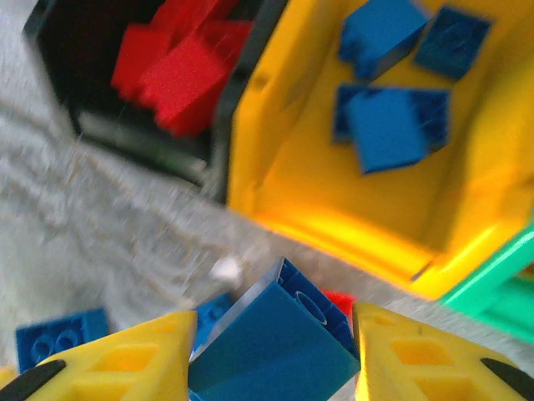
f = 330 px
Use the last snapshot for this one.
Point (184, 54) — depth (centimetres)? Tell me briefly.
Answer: The camera is 17.1 centimeters from point (184, 54).
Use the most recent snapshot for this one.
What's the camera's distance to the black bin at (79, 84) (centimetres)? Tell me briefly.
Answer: The black bin at (79, 84) sits about 19.8 centimeters away.
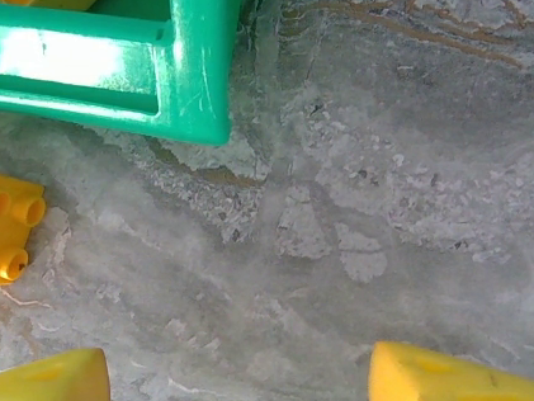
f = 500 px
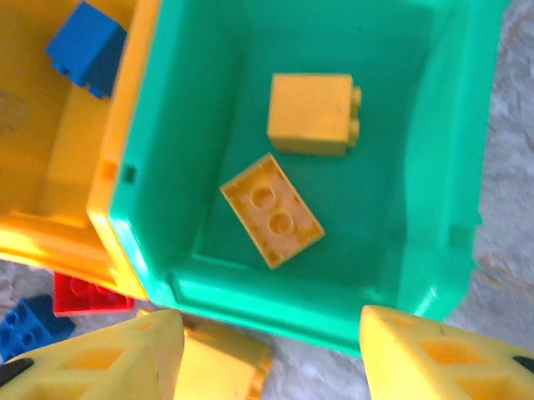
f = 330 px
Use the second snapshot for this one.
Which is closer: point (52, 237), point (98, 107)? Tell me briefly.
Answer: Point (98, 107), by the look of it.
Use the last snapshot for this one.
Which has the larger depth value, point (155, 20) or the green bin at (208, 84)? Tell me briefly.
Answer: The green bin at (208, 84) is further.
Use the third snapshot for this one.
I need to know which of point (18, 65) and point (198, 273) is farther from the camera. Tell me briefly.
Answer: The farther one is point (18, 65).
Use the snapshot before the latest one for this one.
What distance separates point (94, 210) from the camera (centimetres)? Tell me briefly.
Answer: 14.6 centimeters.
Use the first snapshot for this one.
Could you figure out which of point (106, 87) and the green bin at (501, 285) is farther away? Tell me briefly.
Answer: That's point (106, 87).
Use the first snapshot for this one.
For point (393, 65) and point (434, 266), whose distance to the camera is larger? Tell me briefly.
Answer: It would be point (393, 65).
